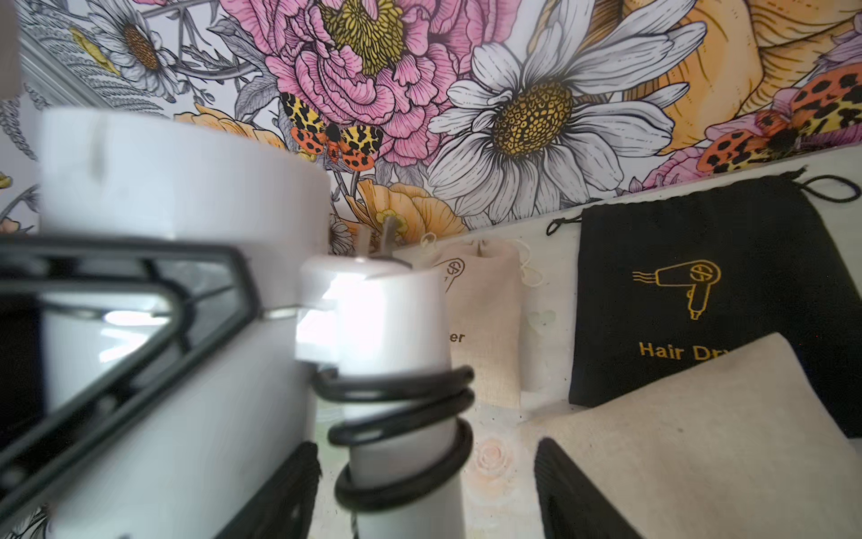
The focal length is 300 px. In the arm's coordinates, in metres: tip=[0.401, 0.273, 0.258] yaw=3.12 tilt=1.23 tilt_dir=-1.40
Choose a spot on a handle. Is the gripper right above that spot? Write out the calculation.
Handle: pixel (391, 316)
Going straight down, the gripper lands at: (425, 454)
Error right in the image: about 0.011 m, after correcting for the viewing angle (in raw pixels, the point is left of the landing spot)
Error up in the image: about 0.021 m
Image right, in the arm's axes = (cos(yaw), sin(yaw)) = (cos(3.12), sin(3.12)) = (-1.000, 0.022)
Image up, in the arm's axes = (-sin(yaw), cos(yaw)) = (-0.022, -1.000)
Move = error right * image right + error up * image up = 0.011 * (-1.000, 0.022) + 0.021 * (-0.022, -1.000) = (-0.011, -0.021) m
New position = tip + move = (0.401, 0.273) + (-0.011, -0.021) = (0.390, 0.252) m
Distance to move = sqrt((-0.011)^2 + (-0.021)^2) = 0.024 m
Lined up (within 0.02 m)? 0.024 >= 0.02, so no
